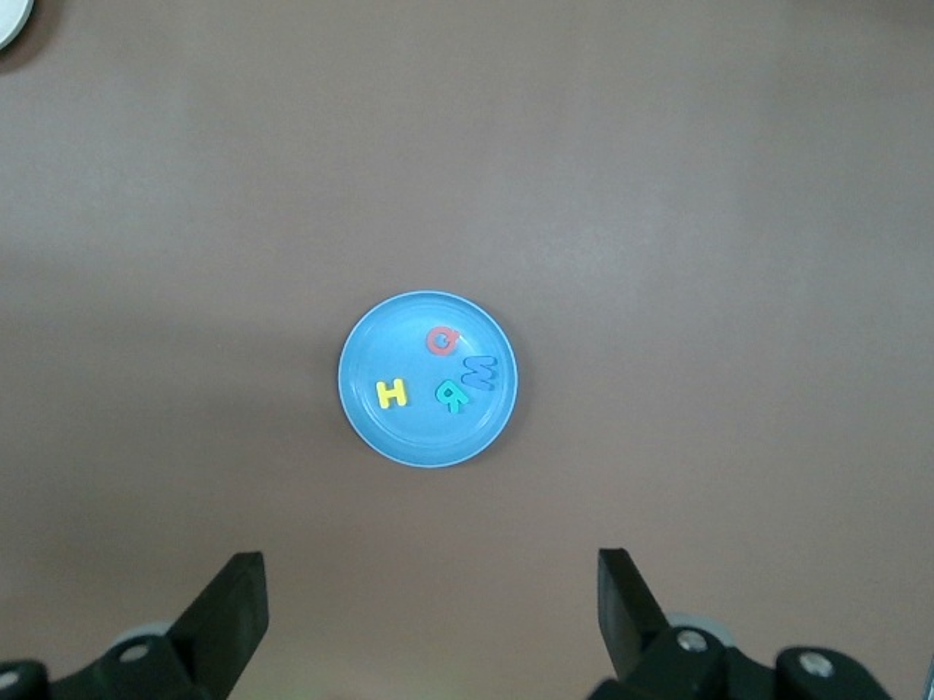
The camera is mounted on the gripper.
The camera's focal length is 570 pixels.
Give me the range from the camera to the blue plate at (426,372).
641 millimetres
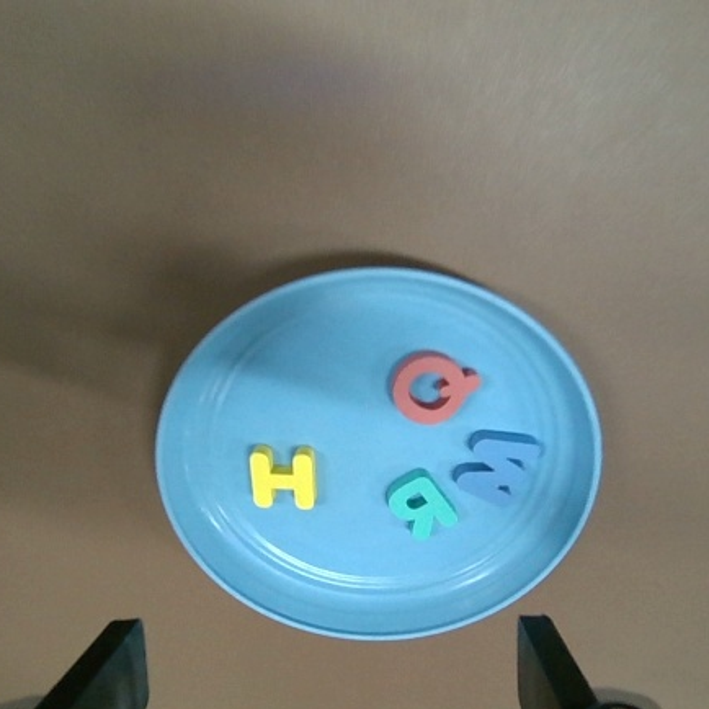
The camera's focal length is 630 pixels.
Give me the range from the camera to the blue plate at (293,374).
281 millimetres
